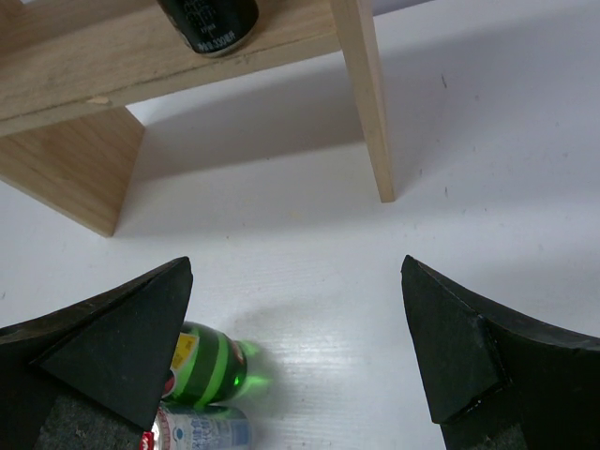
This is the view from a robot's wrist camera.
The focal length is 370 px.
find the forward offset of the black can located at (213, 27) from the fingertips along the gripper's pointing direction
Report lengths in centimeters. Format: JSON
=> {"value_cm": 16.0}
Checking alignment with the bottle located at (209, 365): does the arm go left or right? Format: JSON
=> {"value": "left"}
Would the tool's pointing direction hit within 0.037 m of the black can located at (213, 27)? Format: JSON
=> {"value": false}
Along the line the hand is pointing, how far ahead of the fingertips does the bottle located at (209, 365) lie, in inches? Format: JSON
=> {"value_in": 0.8}
